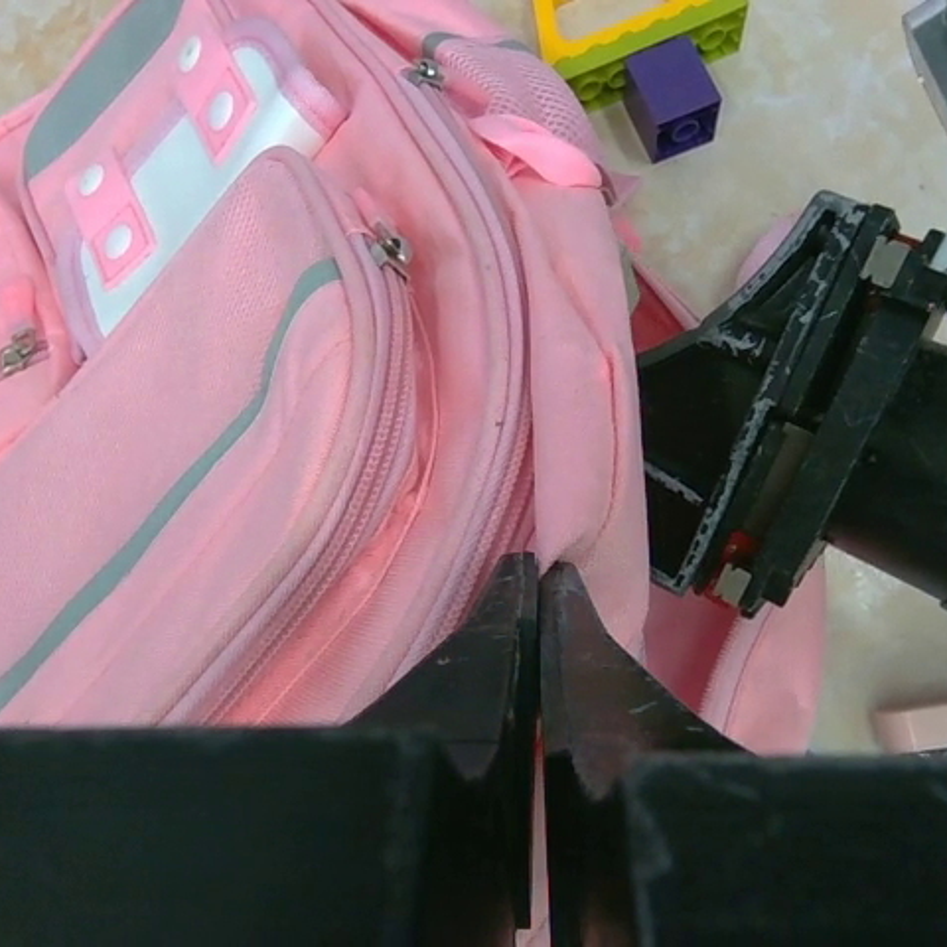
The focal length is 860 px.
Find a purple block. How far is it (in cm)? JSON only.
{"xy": [671, 89], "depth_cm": 38.3}
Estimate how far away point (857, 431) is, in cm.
18.4
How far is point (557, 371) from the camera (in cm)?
15.3
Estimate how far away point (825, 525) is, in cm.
19.8
